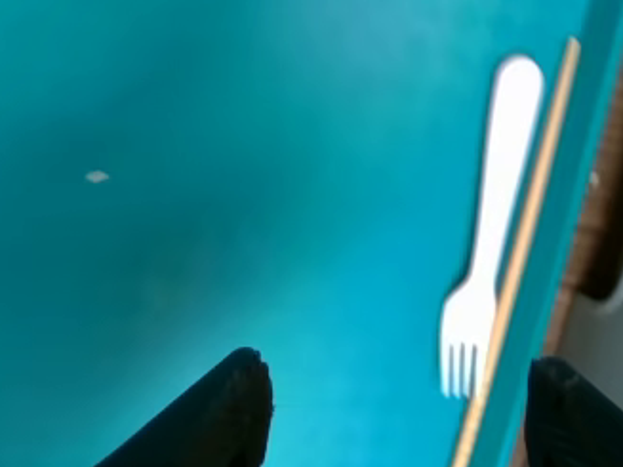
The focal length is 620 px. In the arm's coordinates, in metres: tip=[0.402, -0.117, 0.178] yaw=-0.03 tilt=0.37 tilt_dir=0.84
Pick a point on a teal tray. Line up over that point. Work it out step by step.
Teal tray: at (204, 6)
Going straight down, the gripper lands at: (295, 167)
Error right in the image ≈ -0.035 m
Error up in the image ≈ 0.067 m
Image right, in the arm's axes = (cos(yaw), sin(yaw)) = (cos(-0.03), sin(-0.03)) = (1.000, -0.030)
Image up, in the arm's axes = (-sin(yaw), cos(yaw)) = (0.030, 1.000)
Move = error right · image right + error up · image up = -0.035 · (1.000, -0.030) + 0.067 · (0.030, 1.000) = (-0.033, 0.068) m
Target = tip + move = (0.402, -0.117) + (-0.033, 0.068) = (0.369, -0.049) m
Distance to move = √((-0.033)² + 0.068²) = 0.076 m
Already lined up (within 0.02 m)? 0.076 ≥ 0.02, so no
